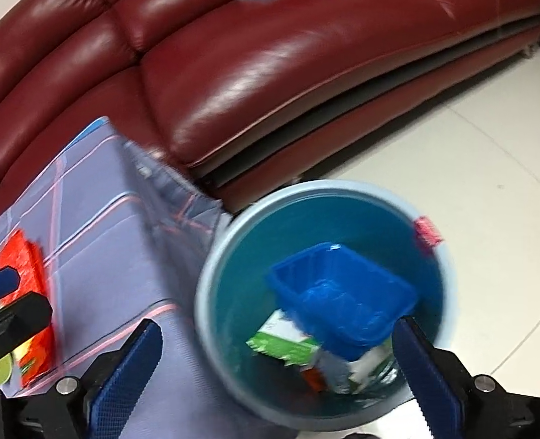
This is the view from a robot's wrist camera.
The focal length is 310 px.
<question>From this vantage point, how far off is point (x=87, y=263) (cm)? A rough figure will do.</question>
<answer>About 29 centimeters from the camera.</answer>
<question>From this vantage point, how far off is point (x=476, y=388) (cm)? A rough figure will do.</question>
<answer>About 6 centimeters from the camera.</answer>
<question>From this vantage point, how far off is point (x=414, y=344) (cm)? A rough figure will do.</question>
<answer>About 9 centimeters from the camera.</answer>
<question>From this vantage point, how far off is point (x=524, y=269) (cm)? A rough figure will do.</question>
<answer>About 54 centimeters from the camera.</answer>
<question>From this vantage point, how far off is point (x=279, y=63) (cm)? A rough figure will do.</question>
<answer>About 52 centimeters from the camera.</answer>
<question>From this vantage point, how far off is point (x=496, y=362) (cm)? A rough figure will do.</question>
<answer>About 47 centimeters from the camera.</answer>
